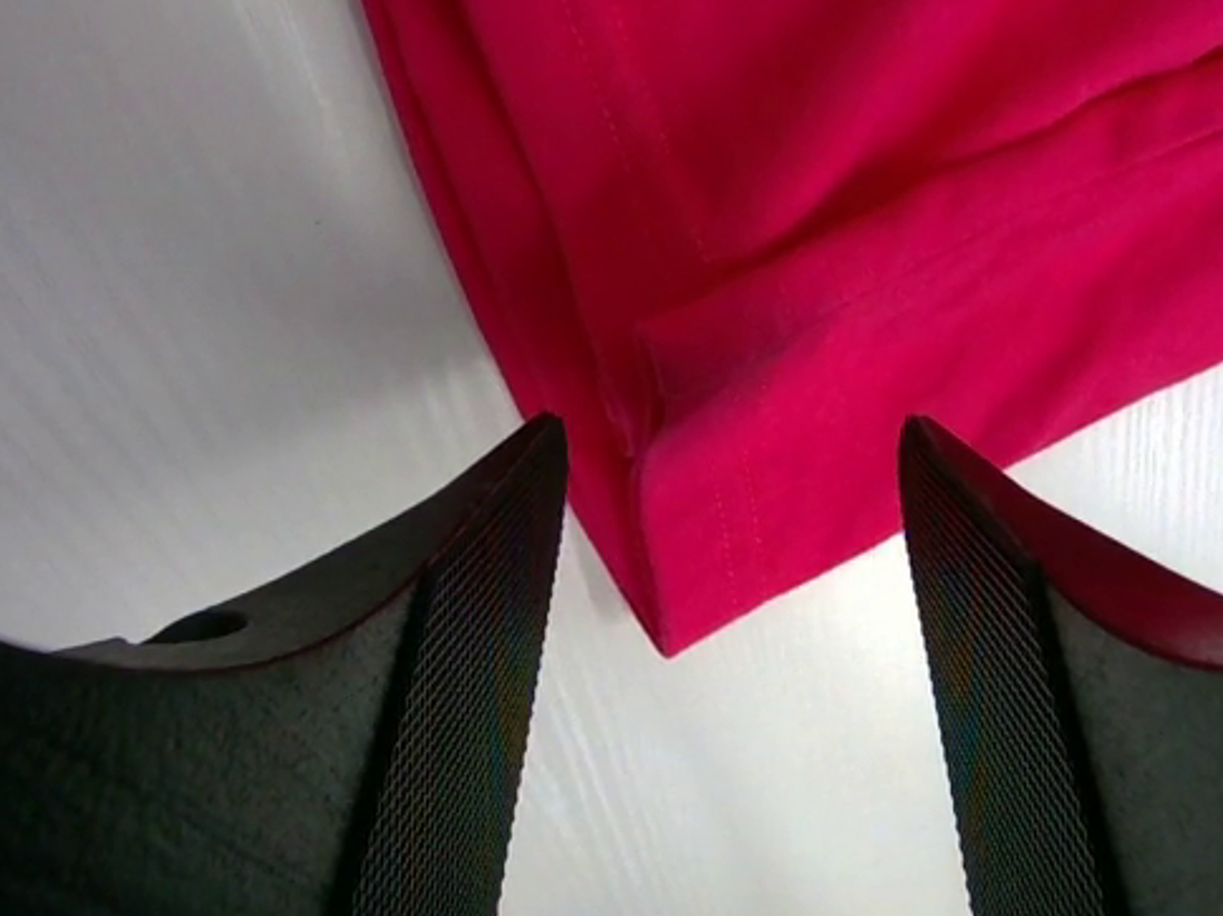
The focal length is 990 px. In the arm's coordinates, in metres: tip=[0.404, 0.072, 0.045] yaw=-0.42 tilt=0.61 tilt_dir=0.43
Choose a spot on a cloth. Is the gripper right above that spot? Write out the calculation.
Cloth: pixel (982, 66)
Spot straight below the gripper: (675, 381)
Offset right in the picture ≈ 0.062 m
Offset up in the picture ≈ 0.047 m
Picture right, in the arm's axes = (cos(yaw), sin(yaw)) = (cos(-0.42), sin(-0.42)) = (0.913, -0.408)
Picture up, in the arm's axes = (-sin(yaw), cos(yaw)) = (0.408, 0.913)
Move = offset right · picture right + offset up · picture up = 0.062 · (0.913, -0.408) + 0.047 · (0.408, 0.913) = (0.076, 0.018) m
New position = tip + move = (0.404, 0.072) + (0.076, 0.018) = (0.480, 0.090) m
Distance to move = √(0.076² + 0.018²) = 0.078 m
Lined up (within 0.02 m)? 0.078 ≥ 0.02, so no
